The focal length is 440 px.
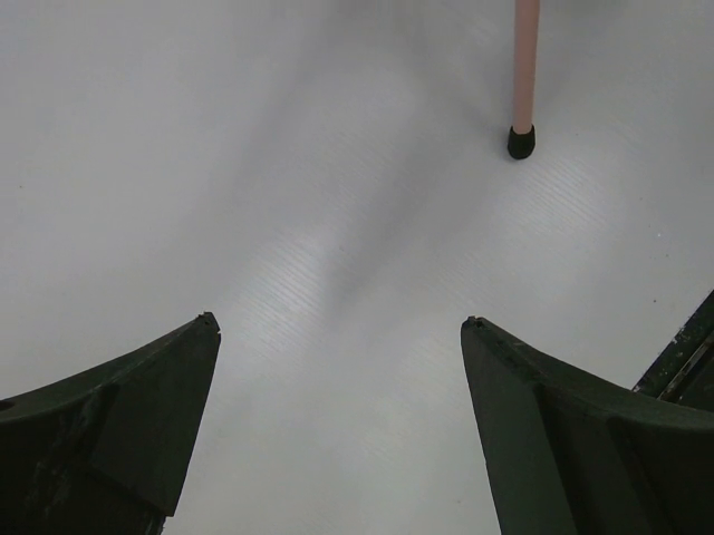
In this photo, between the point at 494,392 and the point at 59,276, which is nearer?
the point at 494,392

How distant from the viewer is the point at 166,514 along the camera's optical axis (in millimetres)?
111

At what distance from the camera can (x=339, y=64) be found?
340mm

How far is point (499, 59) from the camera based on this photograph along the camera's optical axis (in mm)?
338

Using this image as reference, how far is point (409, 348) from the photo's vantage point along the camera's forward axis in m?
0.355

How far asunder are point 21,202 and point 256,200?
0.192 metres

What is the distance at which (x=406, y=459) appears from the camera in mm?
361

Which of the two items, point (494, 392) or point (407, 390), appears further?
point (407, 390)

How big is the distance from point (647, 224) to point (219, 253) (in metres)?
0.344

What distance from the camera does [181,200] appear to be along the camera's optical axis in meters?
0.349

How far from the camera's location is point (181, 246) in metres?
0.351

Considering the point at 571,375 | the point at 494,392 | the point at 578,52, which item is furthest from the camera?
the point at 578,52

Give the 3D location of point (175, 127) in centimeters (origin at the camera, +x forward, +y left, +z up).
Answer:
(34.5, 14.6, 11.6)

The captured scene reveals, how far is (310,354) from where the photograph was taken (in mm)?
356

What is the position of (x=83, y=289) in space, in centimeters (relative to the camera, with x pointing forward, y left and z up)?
(35.5, 22.7, -1.3)

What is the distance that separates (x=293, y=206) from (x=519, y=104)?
181 millimetres

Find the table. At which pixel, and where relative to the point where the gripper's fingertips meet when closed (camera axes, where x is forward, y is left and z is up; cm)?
[338, 324], offset (20.5, 1.1, -2.3)

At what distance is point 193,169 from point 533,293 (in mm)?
290
